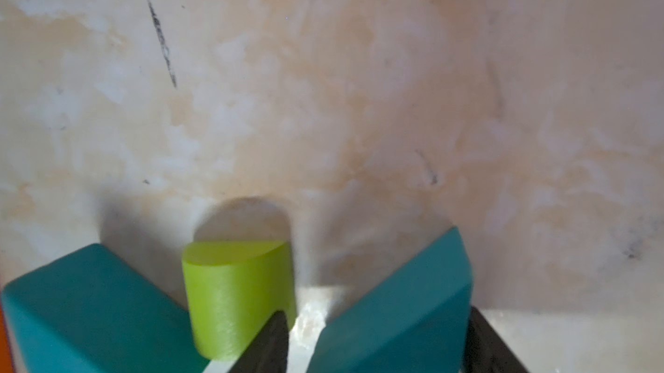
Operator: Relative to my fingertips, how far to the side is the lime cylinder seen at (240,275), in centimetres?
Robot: Left by 3.8 cm
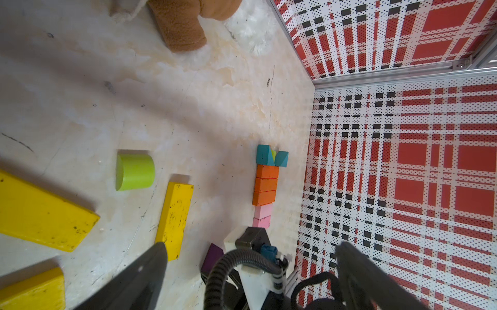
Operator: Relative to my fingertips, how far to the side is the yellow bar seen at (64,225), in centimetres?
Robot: Left by 14.4 cm
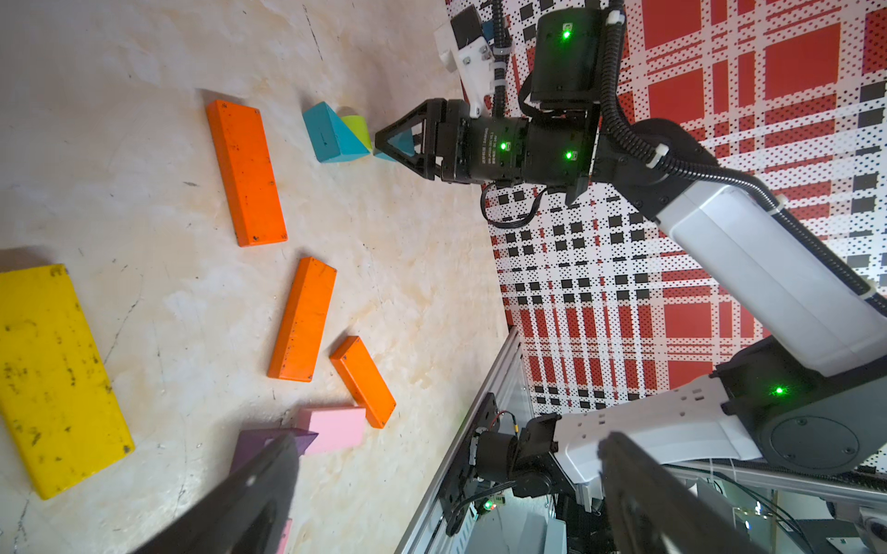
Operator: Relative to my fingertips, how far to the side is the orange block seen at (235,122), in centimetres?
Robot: Left by 14.1 cm
